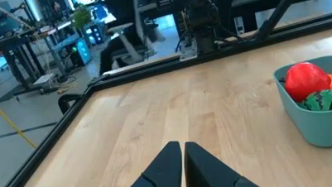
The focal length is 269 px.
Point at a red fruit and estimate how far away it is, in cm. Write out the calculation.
Pixel: (306, 79)
Opposite edges: (285, 88), (323, 71)
Size in pixels = sqrt((323 - 285)**2 + (88 - 71)**2) = 42 px
Actual size ~ 5.5 cm
Distance = focal length * actual size / size in pixels = 269 * 5.5 / 42 = 35.2 cm
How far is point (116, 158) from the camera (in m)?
0.467
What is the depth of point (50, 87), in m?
4.628
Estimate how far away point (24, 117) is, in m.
3.830
